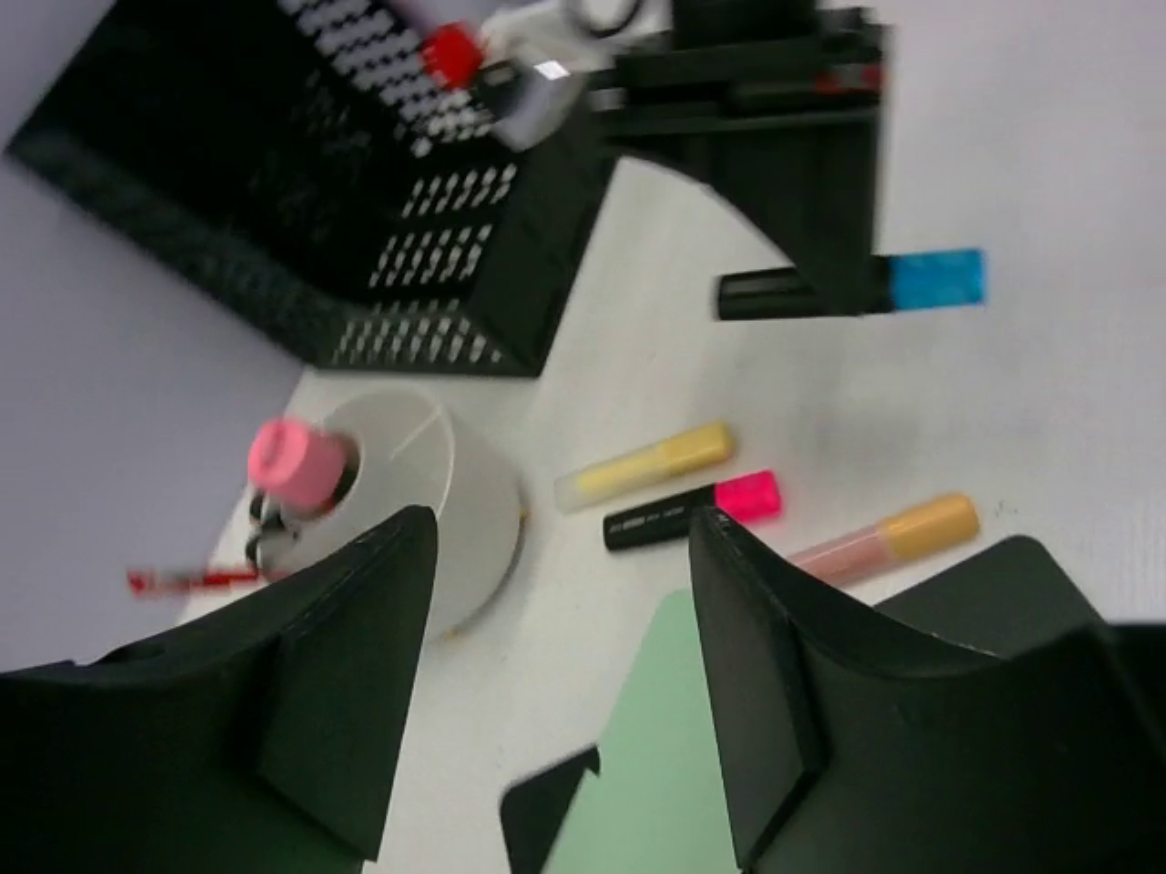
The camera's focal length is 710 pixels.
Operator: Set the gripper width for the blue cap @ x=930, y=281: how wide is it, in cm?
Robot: I'd say 2.2cm.
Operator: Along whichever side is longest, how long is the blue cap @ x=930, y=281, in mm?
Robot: I make the blue cap @ x=930, y=281 about 34mm.
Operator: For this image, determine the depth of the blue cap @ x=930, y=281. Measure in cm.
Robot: 27.3cm, roughly.
